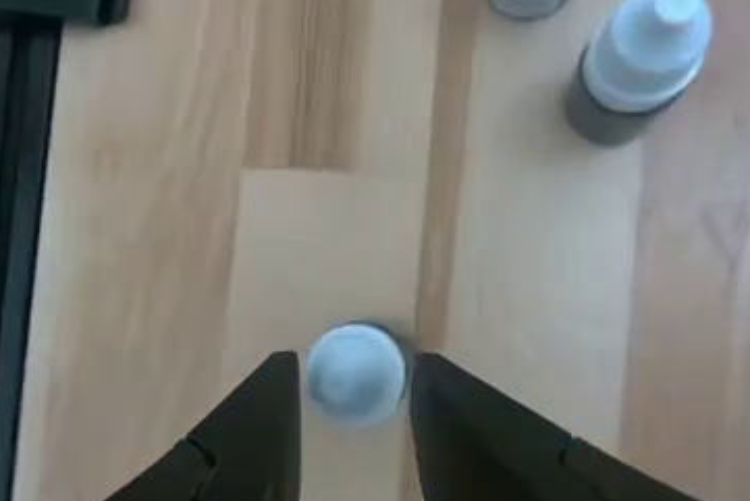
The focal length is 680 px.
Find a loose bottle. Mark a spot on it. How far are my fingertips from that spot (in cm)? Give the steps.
Where the fingertips would meet: at (355, 376), depth ≈ 10.9 cm
Loose bottle: at (356, 373), depth ≈ 13.0 cm
Forward = object depth − fingertip depth = 13.0 − 10.9 = 2.1 cm
Right of the fingertips ≈ 0.2 cm
Down from the fingertips ≈ 0.3 cm
Straight-line distance = √(forward² + right² + down²) = √(2.1² + 0.2² + 0.3²) = 2.1 cm
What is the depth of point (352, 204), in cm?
15.5
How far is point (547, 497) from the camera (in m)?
0.062
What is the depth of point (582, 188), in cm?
14.3
